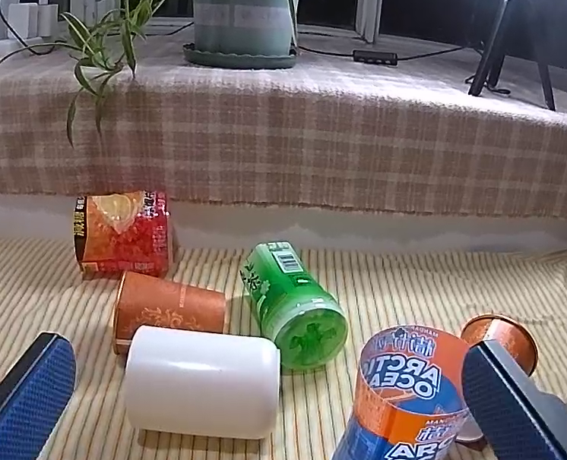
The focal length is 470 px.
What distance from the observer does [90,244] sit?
429mm

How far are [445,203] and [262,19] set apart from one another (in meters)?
0.307

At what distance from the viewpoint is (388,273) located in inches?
20.61

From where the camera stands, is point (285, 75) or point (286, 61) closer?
point (285, 75)

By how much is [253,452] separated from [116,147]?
33.4 centimetres

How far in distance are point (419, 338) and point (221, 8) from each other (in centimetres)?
44.0

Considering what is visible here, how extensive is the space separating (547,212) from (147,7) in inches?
21.16

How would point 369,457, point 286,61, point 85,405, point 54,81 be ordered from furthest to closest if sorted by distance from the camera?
point 286,61
point 54,81
point 85,405
point 369,457

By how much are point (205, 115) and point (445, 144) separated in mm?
263

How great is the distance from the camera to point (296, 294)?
0.369m

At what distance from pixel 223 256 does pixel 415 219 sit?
0.229 metres

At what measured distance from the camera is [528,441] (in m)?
0.076

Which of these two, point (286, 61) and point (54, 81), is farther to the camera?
point (286, 61)

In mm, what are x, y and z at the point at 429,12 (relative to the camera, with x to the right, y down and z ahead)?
(409, -594, 1146)

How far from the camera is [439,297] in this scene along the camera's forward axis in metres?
0.489

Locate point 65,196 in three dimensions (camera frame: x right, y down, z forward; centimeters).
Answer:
(-24.6, -3.7, 48.9)

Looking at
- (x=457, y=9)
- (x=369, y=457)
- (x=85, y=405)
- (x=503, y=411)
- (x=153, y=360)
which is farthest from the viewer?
(x=457, y=9)

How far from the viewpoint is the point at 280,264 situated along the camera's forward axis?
414 mm

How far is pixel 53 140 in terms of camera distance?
17.91 inches

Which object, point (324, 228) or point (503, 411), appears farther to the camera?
point (324, 228)

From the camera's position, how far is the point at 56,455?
0.269 m

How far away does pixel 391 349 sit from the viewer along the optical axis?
23.4cm

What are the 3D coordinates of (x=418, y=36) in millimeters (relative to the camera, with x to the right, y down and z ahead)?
(378, -532, 1178)
